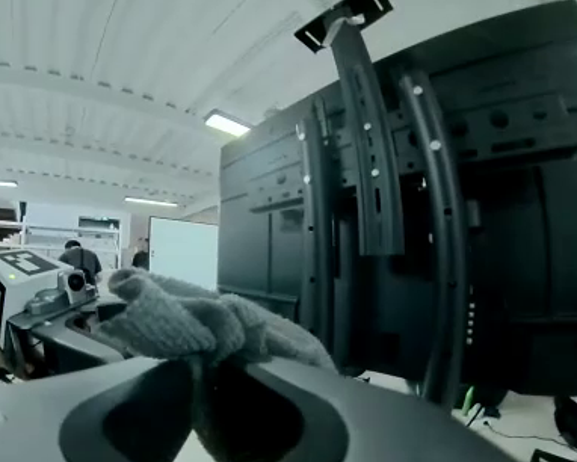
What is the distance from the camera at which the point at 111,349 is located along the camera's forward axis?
0.335ft

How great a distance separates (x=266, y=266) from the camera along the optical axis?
66.8 cm

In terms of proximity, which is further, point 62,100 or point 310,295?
point 62,100

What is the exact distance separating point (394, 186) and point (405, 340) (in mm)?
270

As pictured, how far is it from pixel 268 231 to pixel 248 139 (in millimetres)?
361

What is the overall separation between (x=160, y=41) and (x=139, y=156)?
2.320 metres

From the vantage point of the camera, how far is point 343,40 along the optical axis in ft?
1.444

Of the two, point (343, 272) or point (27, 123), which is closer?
point (343, 272)

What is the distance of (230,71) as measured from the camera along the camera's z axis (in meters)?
1.814

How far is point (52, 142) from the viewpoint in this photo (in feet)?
6.509

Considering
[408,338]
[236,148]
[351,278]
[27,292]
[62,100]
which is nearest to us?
[27,292]

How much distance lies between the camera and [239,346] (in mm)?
89

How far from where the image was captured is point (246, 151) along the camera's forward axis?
77.9cm

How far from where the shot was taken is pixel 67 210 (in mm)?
3253

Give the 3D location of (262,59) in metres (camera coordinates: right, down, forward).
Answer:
(-0.137, -1.491, 1.733)

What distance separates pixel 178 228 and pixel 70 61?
6.737 feet

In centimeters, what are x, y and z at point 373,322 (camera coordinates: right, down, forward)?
(17.3, 17.4, 44.2)

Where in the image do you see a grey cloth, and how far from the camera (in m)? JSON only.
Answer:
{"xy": [197, 328], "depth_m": 0.083}
